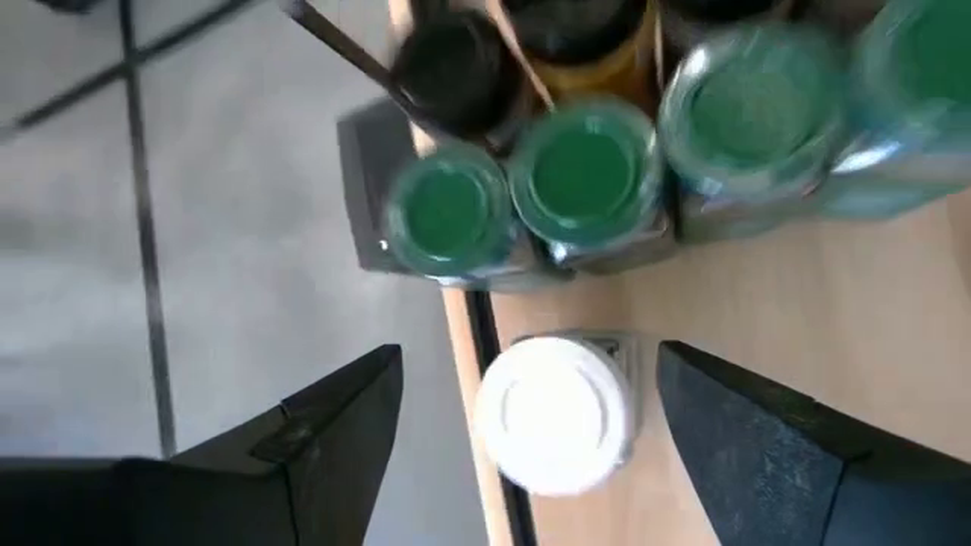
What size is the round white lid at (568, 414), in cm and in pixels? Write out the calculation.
Real span ≈ 4.9 cm
Edge pixels: (474, 414), (641, 414)
Span in pixels = 641 − 474 = 167 px
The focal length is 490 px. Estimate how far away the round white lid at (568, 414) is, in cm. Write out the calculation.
Distance = focal length × real span / span in pixels = 490 × 4.9 / 167 = 14.4 cm
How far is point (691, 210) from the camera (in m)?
0.165
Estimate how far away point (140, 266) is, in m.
1.661
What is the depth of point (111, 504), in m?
0.035
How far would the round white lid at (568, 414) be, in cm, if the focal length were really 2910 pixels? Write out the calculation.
Distance = focal length × real span / span in pixels = 2910 × 4.9 / 167 = 85.4 cm
